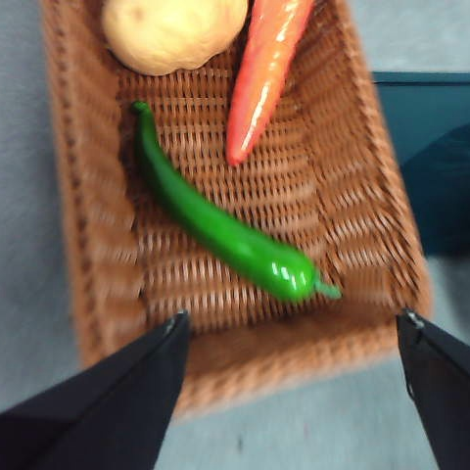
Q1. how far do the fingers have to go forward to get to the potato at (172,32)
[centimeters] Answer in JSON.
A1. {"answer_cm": 18.2}

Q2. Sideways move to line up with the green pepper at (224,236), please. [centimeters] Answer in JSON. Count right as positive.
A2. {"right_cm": -4.2}

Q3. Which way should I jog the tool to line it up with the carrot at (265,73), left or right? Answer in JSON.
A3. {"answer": "left"}

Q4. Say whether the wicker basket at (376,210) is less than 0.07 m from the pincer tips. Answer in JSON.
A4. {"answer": false}

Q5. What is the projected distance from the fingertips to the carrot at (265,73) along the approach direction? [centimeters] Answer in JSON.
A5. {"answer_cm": 20.1}

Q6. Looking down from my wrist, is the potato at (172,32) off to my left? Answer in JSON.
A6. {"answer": true}

